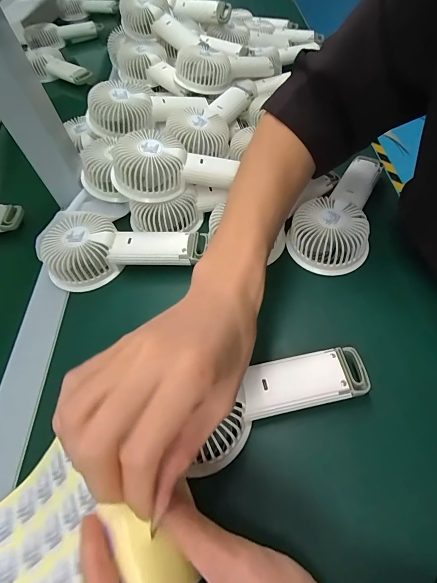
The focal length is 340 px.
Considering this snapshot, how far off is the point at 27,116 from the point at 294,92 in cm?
31.5

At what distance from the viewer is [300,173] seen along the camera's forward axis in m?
0.301

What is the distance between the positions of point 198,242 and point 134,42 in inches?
15.96

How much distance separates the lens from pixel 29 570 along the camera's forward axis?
0.252 meters

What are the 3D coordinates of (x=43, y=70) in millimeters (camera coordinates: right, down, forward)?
(-354, -459, 660)

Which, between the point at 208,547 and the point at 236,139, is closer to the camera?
the point at 208,547

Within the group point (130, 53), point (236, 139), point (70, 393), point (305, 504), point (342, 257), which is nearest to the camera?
point (70, 393)

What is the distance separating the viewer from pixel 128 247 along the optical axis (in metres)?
0.369

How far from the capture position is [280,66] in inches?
22.55

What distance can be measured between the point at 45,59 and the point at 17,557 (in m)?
0.784

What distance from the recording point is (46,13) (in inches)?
31.23

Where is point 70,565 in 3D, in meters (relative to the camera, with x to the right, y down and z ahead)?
(-0.085, 0.157, 0.231)

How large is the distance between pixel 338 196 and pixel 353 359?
188 mm

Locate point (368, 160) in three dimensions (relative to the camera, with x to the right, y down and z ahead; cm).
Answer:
(19.3, -17.0, 39.7)

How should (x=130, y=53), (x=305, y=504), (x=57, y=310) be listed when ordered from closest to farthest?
(x=305, y=504) → (x=57, y=310) → (x=130, y=53)

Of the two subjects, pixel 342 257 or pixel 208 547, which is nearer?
pixel 208 547

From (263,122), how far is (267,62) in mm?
295

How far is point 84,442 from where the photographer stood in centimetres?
16.5

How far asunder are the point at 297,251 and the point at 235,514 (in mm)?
237

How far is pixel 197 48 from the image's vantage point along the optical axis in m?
0.475

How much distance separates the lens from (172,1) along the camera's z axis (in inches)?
21.28

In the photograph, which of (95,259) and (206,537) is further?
(95,259)

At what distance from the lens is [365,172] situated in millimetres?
393
